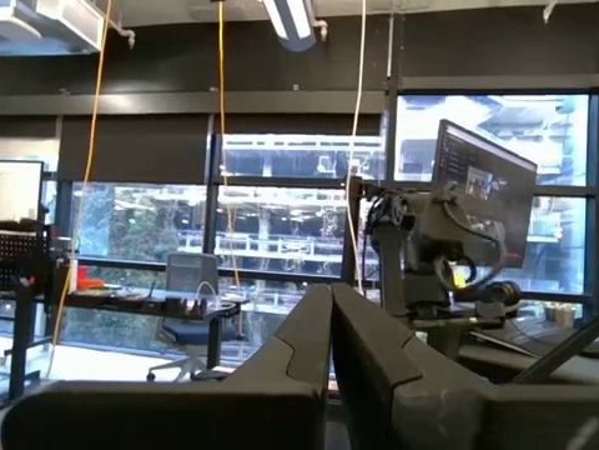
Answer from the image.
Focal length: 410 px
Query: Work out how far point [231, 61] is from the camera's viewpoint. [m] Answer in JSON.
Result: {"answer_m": 3.16}
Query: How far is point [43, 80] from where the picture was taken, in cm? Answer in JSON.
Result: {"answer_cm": 337}
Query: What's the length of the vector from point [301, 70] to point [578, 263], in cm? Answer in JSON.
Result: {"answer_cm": 244}
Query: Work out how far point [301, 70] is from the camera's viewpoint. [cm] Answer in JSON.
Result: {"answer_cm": 308}
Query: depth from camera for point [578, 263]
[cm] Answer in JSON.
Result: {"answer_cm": 288}
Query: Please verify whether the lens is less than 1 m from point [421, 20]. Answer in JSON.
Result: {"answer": false}
